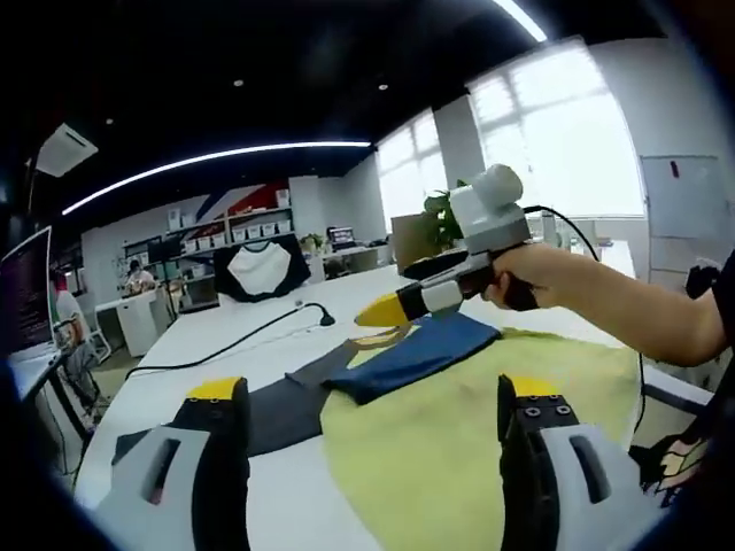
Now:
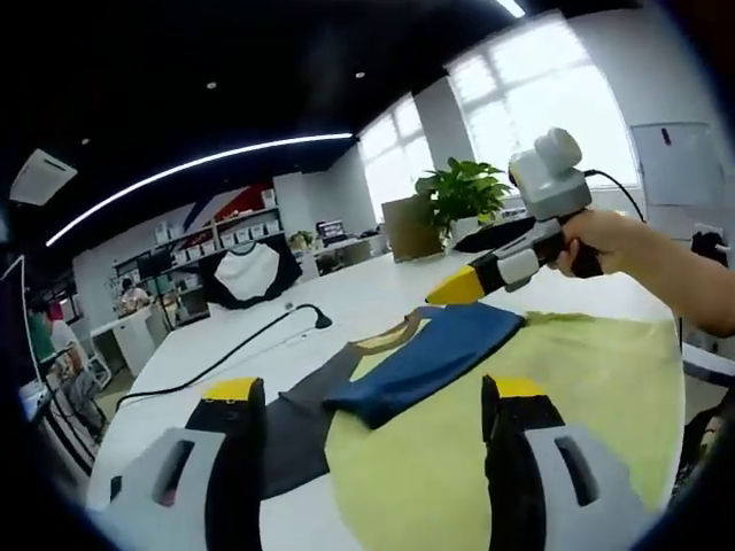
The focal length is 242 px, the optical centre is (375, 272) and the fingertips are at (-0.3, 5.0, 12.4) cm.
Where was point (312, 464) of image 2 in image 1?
[309, 427]
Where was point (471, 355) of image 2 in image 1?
[448, 357]
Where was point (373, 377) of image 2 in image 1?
[366, 366]
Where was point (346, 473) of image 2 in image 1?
[336, 436]
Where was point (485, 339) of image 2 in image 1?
[462, 345]
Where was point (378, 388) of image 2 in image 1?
[368, 375]
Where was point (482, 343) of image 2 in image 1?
[459, 349]
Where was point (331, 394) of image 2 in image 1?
[330, 376]
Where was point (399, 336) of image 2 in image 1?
[390, 338]
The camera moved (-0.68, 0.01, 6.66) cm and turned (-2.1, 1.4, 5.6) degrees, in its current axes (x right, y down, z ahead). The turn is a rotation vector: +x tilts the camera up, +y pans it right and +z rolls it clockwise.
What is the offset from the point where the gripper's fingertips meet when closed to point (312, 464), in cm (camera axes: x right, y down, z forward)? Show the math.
Same point in image 1: (309, 427)
Lens distortion: too large to triangulate
Depth by eye ≈ 16.0 cm
Right of the camera ≈ -5.6 cm
Down from the camera ≈ 17.2 cm
From the fingertips = (right, down, depth) - fingertips = (-5.6, 17.2, 16.0) - (-0.3, 5.0, 12.4) = (-5.3, 12.2, 3.6) cm
Between the fingers? no
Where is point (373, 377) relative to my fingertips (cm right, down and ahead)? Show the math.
Same point in image 1: (366, 366)
Lens distortion: small
Corrected for the turn = (366, 366) rotated by (2.1, -1.4, -5.6) degrees = (369, 357)
Shift in y = 357 - 377 = -20 px
Pixels from centre = 357 - 272 = 85 px
Depth = (focal length * move down - pixels from centre * move ahead) / shift = (242 * 0.01 - 85 * 6.66) / (-20) = (2.42 - 566.1) / (-20) = -563.68 / (-20) = 28.2 cm
Right of the camera ≈ -0.3 cm
Down from the camera ≈ 13.1 cm
From the fingertips = (right, down, depth) - fingertips = (-0.3, 13.1, 28.2) - (-0.3, 5.0, 12.4) = (0.0, 8.1, 15.8) cm
Between the fingers? no
